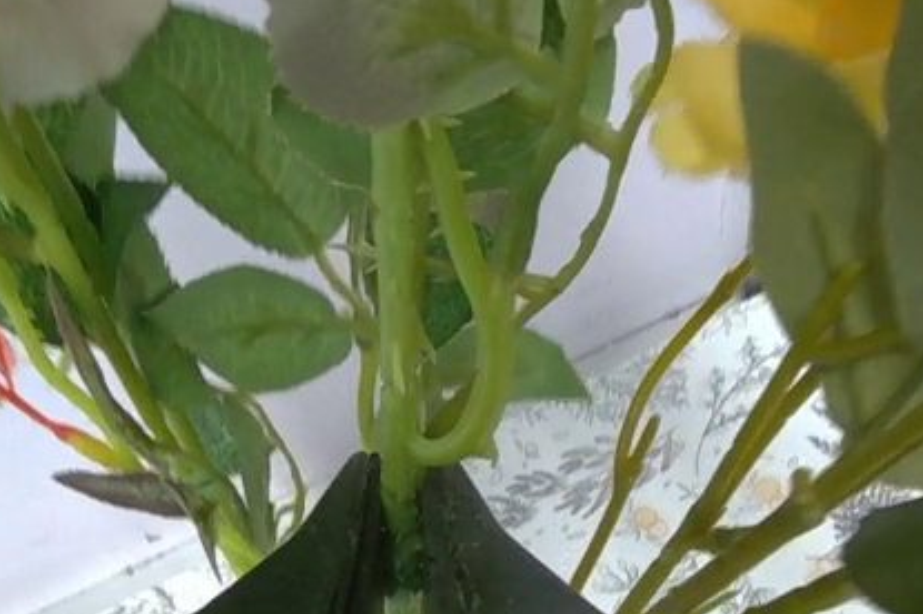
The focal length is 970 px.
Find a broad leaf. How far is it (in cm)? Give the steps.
Pixel: (256, 323)
Endpoints: (202, 279), (318, 373)
Size in the image = sqrt((318 - 202)^2 + (373 - 279)^2) = 149 px
Actual size ≈ 2.7 cm
Distance = focal length * actual size / size in the image = 970 * 2.7 / 149 = 17.6 cm
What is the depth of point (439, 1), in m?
0.089
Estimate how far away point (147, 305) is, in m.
0.154
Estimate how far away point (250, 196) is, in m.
0.151
